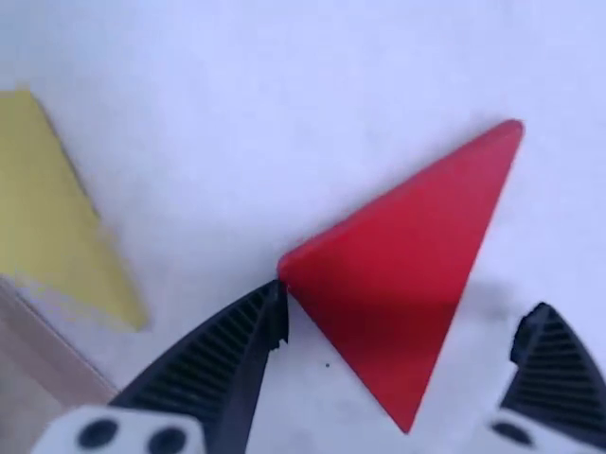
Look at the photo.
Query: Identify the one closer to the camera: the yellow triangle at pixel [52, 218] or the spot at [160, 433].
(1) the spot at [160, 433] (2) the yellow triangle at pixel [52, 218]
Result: (1) the spot at [160, 433]
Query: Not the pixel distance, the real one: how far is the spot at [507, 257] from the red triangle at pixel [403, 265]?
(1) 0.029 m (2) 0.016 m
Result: (1) 0.029 m
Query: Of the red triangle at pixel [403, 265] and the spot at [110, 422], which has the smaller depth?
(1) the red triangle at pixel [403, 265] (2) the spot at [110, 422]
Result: (2) the spot at [110, 422]
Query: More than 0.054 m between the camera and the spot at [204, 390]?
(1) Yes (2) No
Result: (1) Yes
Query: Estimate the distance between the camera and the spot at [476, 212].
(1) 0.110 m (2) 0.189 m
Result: (1) 0.110 m
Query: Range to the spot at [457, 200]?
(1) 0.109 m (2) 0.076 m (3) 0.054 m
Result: (1) 0.109 m
